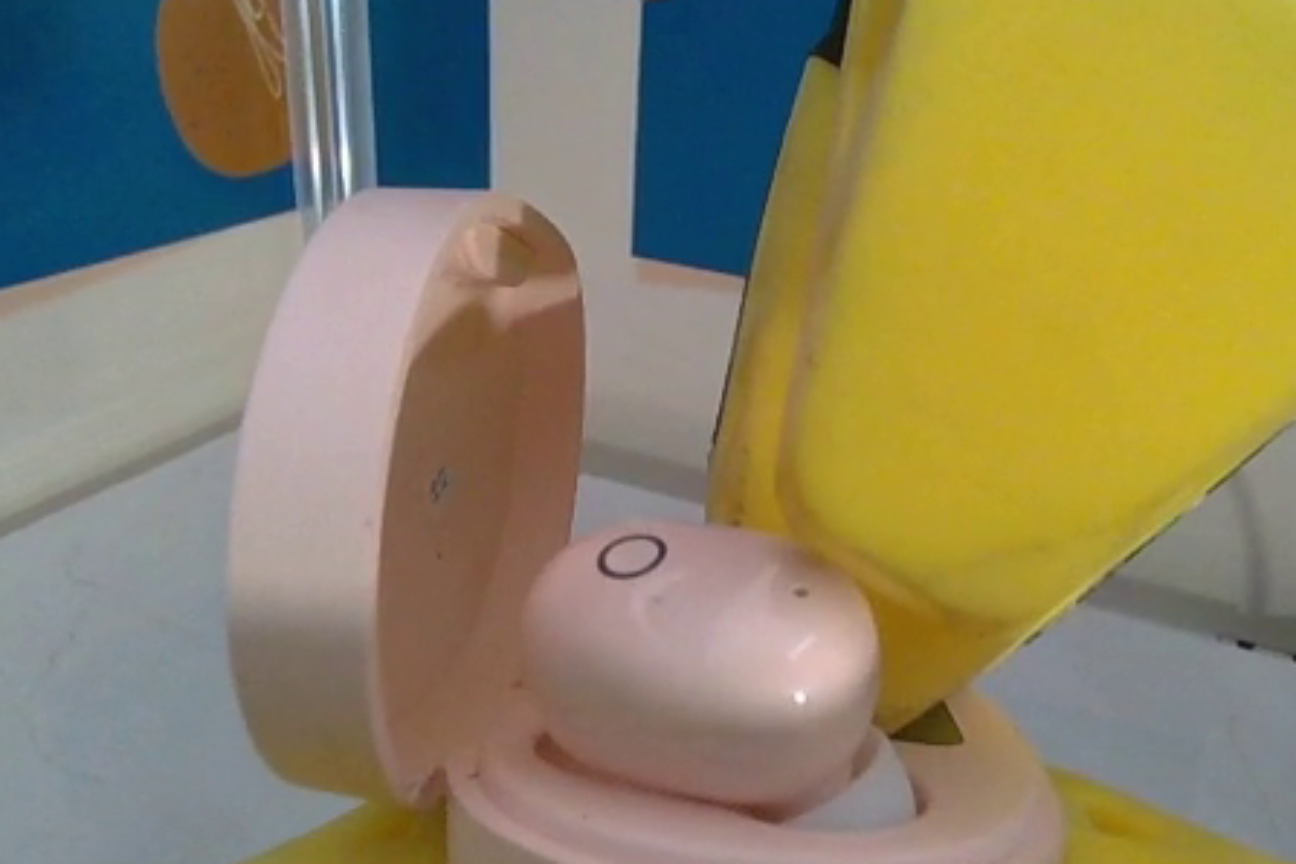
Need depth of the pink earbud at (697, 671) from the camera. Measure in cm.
roughly 5.9 centimeters

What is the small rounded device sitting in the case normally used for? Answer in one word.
Listening

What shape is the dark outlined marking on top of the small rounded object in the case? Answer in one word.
Circle

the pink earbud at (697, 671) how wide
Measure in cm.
roughly 2.0 centimeters

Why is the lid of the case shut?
The lid isn't shut; it is standing open.

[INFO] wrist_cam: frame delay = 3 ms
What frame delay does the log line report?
The log line reports a frame delay of 3 ms.

